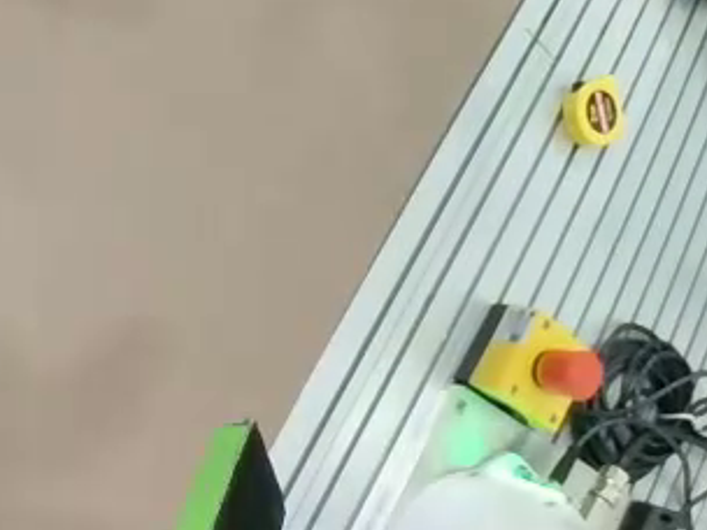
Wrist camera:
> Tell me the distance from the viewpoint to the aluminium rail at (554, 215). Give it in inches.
28.1 in.
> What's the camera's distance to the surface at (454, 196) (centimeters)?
66.2 cm.
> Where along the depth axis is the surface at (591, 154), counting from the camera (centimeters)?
73.7 cm.
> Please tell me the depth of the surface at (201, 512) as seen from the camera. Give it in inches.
4.9 in.
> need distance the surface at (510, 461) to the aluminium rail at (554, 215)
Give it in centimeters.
21.5 cm.
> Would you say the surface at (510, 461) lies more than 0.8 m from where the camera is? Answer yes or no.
No.
